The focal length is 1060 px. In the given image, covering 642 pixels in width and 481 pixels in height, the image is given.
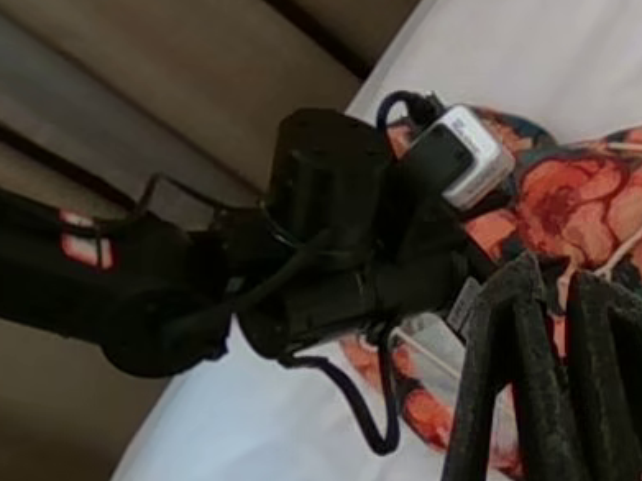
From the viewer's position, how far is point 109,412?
1627 mm

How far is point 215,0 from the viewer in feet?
4.568

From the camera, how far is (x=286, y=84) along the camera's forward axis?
1.510 metres

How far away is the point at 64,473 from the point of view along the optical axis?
167.5cm

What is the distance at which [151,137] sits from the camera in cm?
140.1

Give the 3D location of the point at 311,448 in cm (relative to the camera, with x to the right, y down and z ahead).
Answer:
(-0.7, 17.9, 90.3)

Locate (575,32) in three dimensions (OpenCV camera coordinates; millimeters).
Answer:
(222, -181, 914)

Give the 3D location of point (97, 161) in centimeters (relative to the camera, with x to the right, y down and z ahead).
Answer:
(-27.5, -9.6, 140.2)

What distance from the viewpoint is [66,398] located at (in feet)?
5.188

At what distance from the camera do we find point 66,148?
1400 millimetres

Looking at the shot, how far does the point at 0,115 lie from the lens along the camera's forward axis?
1.348 meters

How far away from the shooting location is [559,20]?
0.930 m
